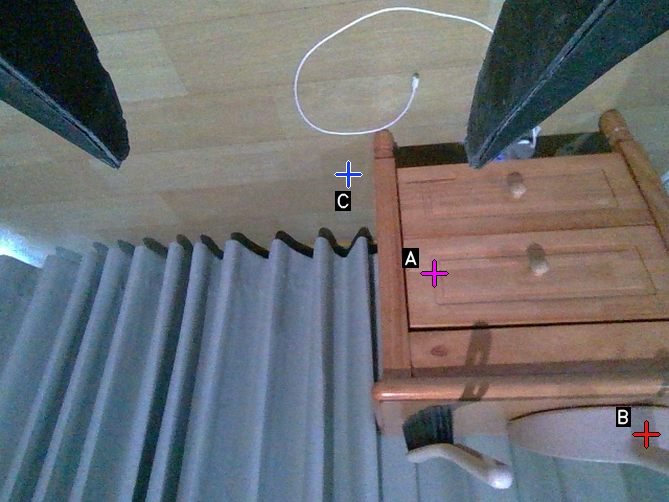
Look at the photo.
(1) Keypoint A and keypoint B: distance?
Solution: Taking depth into account, keypoint A and keypoint B are 33.2 centimetres apart.
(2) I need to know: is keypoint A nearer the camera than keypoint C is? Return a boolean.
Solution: True
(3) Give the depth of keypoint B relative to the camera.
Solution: Along the camera's viewing axis, keypoint B is 52.3 centimetres out.
